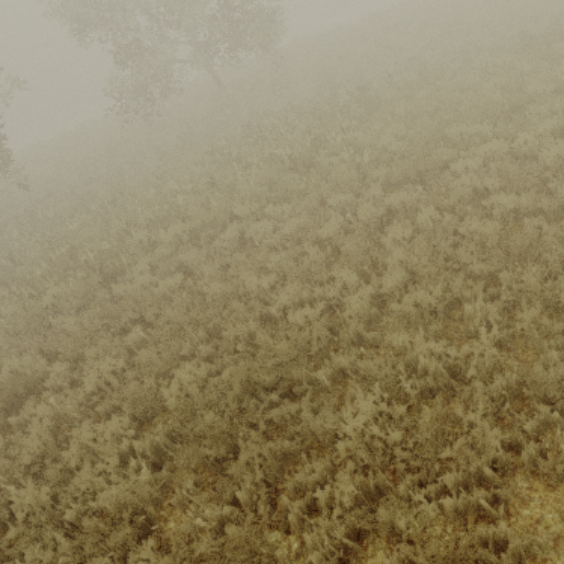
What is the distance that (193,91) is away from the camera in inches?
1185

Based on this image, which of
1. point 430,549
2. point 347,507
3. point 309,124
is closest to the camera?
point 430,549

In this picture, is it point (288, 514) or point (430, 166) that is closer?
point (288, 514)

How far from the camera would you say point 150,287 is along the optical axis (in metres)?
9.34

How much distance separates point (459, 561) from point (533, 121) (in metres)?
7.74

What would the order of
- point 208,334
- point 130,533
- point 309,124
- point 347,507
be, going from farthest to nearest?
point 309,124
point 208,334
point 130,533
point 347,507

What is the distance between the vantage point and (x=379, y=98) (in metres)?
13.1

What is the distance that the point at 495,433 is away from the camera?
12.8 feet

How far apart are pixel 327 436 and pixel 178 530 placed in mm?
1687

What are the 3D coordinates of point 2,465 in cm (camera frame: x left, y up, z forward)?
(325, -212, 649)

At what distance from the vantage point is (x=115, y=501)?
17.3 feet

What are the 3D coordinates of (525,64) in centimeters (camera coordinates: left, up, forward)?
(-581, 521, 1041)

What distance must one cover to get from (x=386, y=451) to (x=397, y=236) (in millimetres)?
3396

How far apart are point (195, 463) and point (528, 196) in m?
5.66

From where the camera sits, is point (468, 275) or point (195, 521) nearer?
point (195, 521)

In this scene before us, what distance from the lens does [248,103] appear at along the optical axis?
19.1 m

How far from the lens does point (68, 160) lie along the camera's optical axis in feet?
83.6

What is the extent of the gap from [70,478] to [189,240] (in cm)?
570

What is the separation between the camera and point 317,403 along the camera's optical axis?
18.7ft

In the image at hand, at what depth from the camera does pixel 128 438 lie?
6.62m

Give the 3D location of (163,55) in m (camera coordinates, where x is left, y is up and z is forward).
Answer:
(4.85, 9.58, 20.19)

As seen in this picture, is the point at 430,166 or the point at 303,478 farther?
the point at 430,166

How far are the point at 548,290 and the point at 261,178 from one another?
762cm
